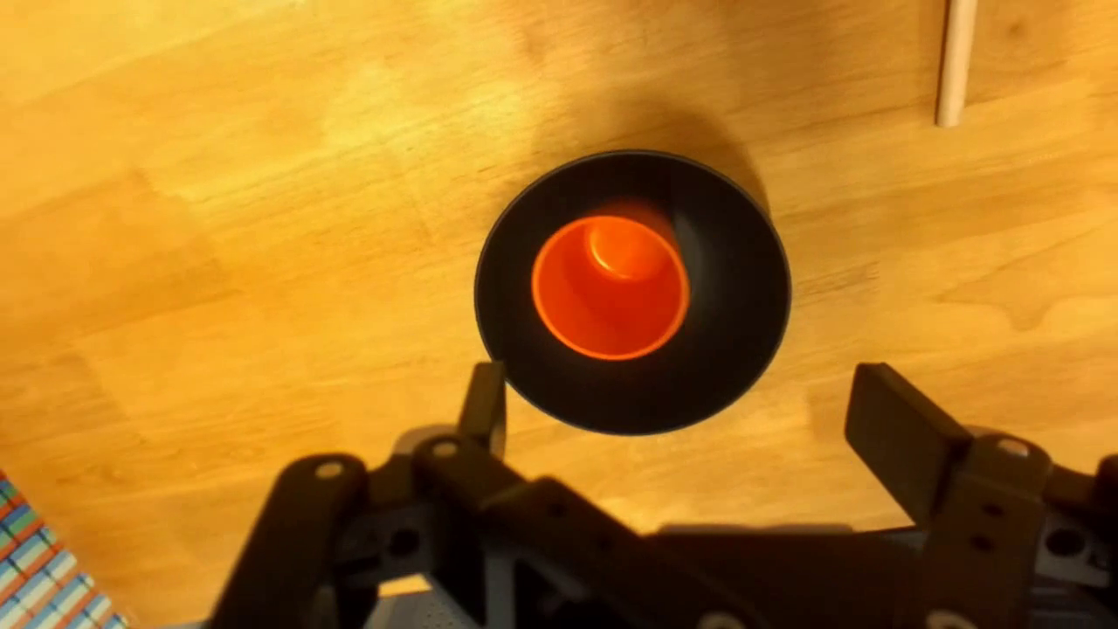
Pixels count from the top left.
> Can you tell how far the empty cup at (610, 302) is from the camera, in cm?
38.9 cm
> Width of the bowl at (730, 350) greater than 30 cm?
No
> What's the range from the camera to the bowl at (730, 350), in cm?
38.6 cm
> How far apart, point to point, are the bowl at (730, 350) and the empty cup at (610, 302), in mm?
78 mm
